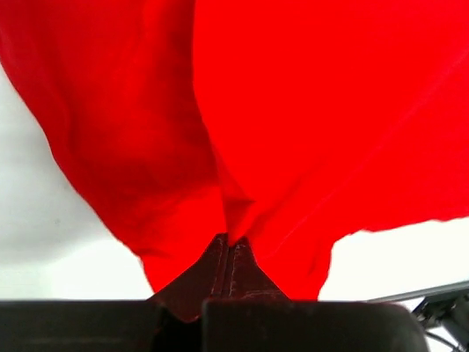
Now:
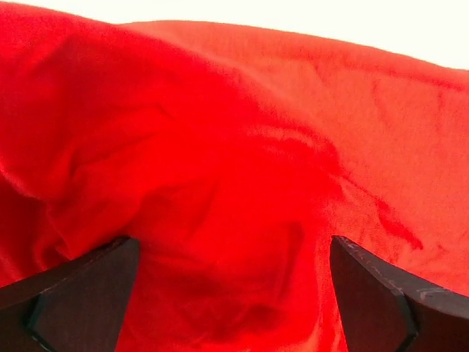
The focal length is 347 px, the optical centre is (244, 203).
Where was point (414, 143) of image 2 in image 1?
out of view
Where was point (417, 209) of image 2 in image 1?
out of view
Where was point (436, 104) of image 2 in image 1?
out of view
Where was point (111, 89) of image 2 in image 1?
out of view
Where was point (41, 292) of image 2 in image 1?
on the gripper
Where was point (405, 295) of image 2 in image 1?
on the gripper
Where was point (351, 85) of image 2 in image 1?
out of view
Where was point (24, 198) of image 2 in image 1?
out of view
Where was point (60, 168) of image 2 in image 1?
out of view
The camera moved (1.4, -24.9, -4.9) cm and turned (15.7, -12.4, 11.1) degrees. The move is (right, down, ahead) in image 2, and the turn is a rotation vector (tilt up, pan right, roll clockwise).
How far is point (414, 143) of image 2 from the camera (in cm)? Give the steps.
In image 1: out of view, so can't triangulate
Depth by eye ≈ 17.0 cm
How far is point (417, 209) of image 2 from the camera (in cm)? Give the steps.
In image 1: out of view, so can't triangulate
Depth by eye ≈ 18.0 cm
